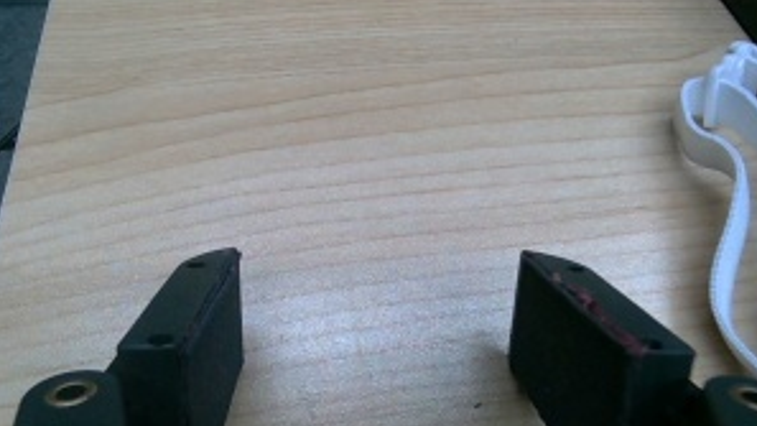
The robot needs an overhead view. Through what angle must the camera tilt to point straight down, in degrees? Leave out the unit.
35
